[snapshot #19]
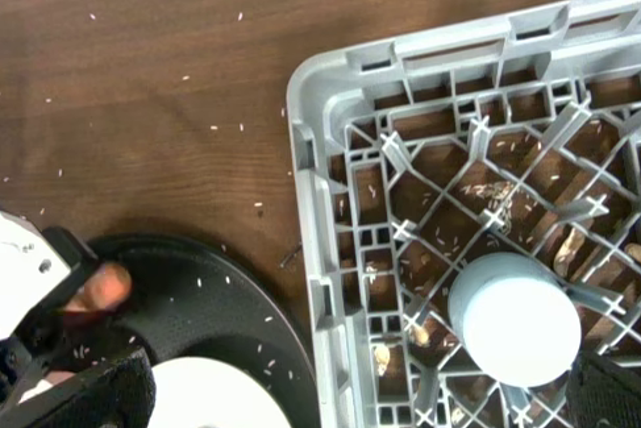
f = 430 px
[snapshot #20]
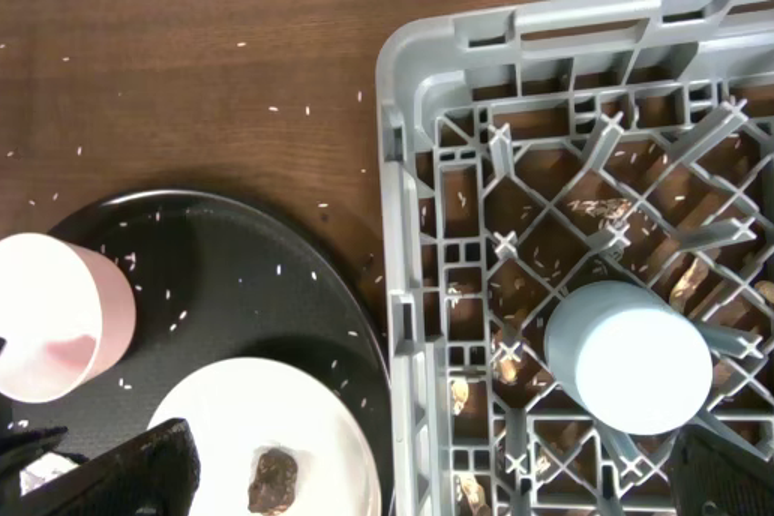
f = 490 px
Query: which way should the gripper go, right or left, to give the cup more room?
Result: right
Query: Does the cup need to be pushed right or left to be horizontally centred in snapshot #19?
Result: left
